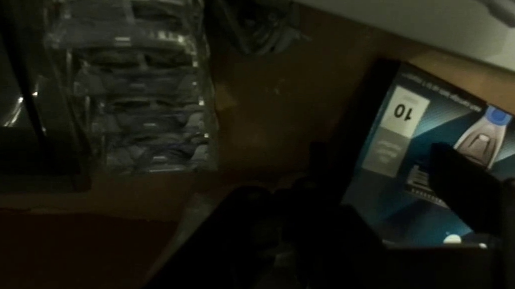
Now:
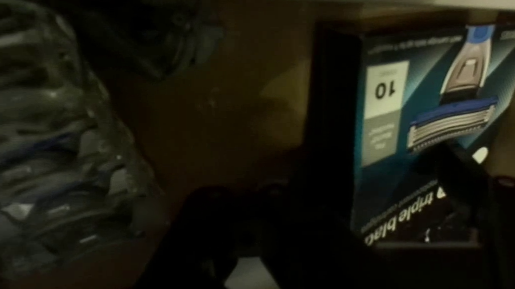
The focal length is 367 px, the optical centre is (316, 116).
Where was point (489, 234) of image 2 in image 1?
on the gripper
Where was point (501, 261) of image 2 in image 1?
on the gripper
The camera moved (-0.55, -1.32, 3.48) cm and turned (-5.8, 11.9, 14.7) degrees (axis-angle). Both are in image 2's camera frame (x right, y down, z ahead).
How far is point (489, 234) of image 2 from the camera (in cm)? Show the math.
Same point in image 1: it moves with the camera, so can't triangulate
Estimated depth ~ 9.9 cm
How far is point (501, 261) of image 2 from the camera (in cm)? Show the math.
Same point in image 1: it moves with the camera, so can't triangulate
Estimated depth ~ 8.0 cm
